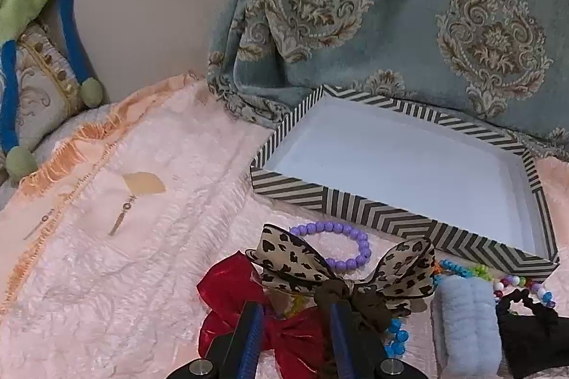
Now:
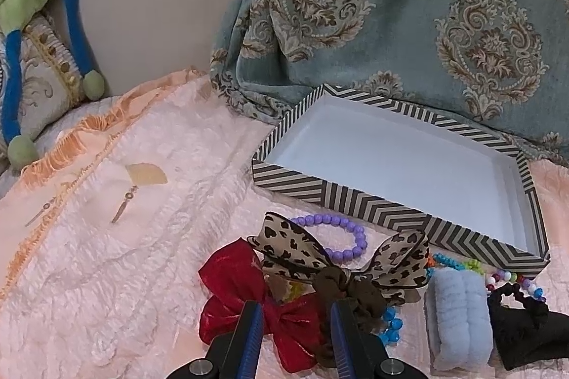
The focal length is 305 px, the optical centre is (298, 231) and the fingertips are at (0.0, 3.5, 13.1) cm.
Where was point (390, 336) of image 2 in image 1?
[396, 349]
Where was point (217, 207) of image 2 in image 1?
[215, 216]
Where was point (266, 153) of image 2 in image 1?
[265, 159]
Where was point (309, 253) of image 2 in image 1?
[311, 265]
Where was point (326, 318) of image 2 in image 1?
[328, 329]
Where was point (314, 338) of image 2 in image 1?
[317, 353]
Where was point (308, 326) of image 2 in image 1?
[311, 342]
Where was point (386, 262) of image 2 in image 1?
[390, 273]
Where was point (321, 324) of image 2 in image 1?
[324, 341]
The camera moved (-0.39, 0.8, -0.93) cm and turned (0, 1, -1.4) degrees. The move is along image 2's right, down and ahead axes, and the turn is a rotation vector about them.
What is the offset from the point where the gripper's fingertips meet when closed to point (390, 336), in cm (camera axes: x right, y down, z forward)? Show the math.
In image 1: (396, 349)
Lens distortion: too large to triangulate
Depth ≈ 20.6 cm
Right of the camera ≈ 6.8 cm
Down from the camera ≈ 7.7 cm
Offset = (right, down, depth) - fingertips = (6.8, 7.7, 20.6) - (0.0, 3.5, 13.1) = (6.8, 4.2, 7.5) cm
Is that point where the fingertips would close? no
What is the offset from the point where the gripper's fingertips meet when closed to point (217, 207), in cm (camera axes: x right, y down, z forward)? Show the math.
In image 1: (215, 216)
Lens distortion: small
Corrected for the turn = (215, 216) rotated by (0, -1, 1.4) degrees = (210, 214)
Parallax in x = 210 - 217 = -7 px, too small to triangulate
Depth ≈ 27.9 cm
Right of the camera ≈ -7.6 cm
Down from the camera ≈ -2.3 cm
Offset = (right, down, depth) - fingertips = (-7.6, -2.3, 27.9) - (0.0, 3.5, 13.1) = (-7.6, -5.8, 14.8) cm
Is that point where the fingertips would close? no
